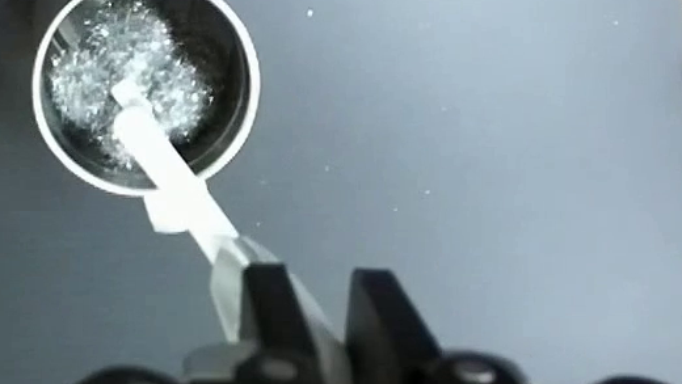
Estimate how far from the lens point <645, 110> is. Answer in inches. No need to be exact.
27
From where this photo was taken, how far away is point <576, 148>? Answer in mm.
675
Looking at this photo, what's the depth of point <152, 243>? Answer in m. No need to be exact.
0.62
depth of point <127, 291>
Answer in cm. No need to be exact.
63
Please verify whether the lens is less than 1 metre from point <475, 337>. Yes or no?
yes
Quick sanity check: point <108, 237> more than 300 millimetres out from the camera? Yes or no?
yes
